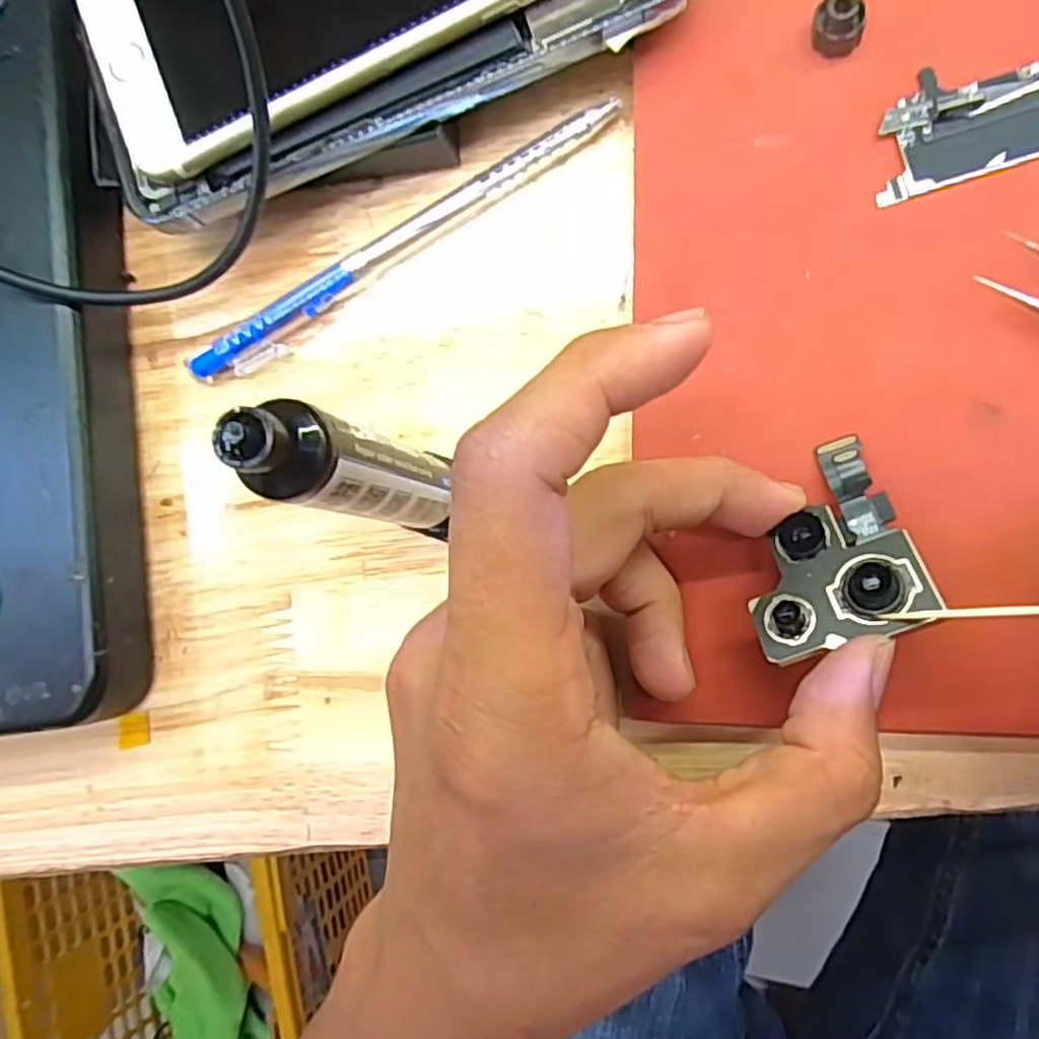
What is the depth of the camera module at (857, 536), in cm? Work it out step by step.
Edge pixels: (819, 445), (916, 628)
Actual size across the view: about 4.8 cm
Apparent size = sqrt((916 - 819)^2 + (628 - 445)^2) = 207 px
Focal length: about 730 px
Distance from the camera = focal length * actual size / apparent size = 730 * 4.8 / 207 = 16.9 cm
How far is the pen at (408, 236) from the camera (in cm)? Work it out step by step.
Edge pixels: (198, 379), (624, 104)
Actual size across the view: about 14.1 cm
Apparent size = sqrt((624 - 198)^2 + (379 - 104)^2) = 507 px
Distance from the camera = focal length * actual size / apparent size = 730 * 14.1 / 507 = 20.3 cm
